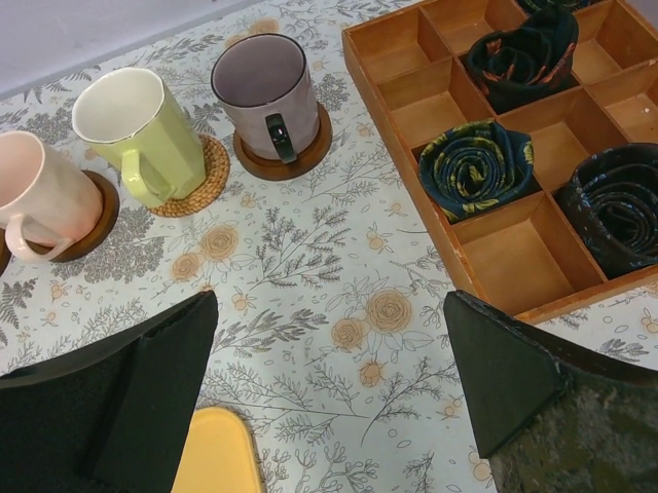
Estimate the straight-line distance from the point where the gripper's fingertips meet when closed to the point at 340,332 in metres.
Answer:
0.209

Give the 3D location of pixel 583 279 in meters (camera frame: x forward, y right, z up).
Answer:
(0.314, 0.197, -0.023)

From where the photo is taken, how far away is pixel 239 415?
0.337m

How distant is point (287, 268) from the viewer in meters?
0.383

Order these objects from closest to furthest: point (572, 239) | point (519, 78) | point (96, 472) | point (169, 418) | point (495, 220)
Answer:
point (96, 472) → point (169, 418) → point (572, 239) → point (495, 220) → point (519, 78)

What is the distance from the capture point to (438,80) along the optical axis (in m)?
0.412

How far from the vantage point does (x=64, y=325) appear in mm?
396

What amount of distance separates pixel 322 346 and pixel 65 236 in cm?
27.9

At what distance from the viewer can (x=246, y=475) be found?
0.316 m

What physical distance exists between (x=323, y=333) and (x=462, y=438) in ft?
0.450

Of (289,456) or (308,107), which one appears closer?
(289,456)

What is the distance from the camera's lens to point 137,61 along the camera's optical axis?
0.533 m

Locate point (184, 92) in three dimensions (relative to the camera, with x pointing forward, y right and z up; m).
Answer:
(0.496, -0.184, 0.196)

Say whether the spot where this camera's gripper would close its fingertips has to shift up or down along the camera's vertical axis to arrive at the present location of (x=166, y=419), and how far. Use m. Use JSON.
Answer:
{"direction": "down", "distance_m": 0.026}

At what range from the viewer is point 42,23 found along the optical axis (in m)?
0.509

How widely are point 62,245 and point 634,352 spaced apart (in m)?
0.511

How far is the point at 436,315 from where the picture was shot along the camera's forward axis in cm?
34.4

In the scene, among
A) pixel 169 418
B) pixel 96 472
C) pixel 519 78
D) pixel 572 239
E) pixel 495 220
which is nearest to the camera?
pixel 96 472

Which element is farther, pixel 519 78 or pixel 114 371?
pixel 519 78

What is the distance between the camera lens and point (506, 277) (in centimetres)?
34.4

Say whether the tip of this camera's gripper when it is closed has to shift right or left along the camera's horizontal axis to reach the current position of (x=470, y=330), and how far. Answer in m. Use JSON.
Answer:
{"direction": "right", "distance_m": 0.044}

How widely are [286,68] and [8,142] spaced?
269 millimetres

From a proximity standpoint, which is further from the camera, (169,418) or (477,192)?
(477,192)

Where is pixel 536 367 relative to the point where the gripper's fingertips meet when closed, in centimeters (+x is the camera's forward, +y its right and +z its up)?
(-6.5, 4.4, -0.6)

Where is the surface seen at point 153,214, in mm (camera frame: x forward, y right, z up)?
(431, -192, 40)

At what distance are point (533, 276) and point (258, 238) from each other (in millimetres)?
254
